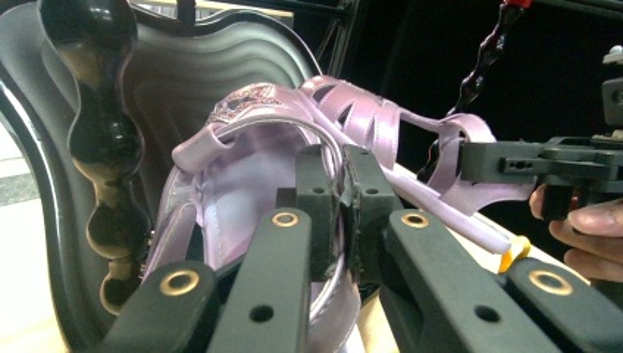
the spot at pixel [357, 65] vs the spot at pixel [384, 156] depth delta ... 1339 mm
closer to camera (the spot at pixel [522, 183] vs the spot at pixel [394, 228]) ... The spot at pixel [394, 228]
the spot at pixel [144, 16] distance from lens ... 264 mm
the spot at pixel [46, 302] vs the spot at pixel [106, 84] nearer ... The spot at pixel [106, 84]
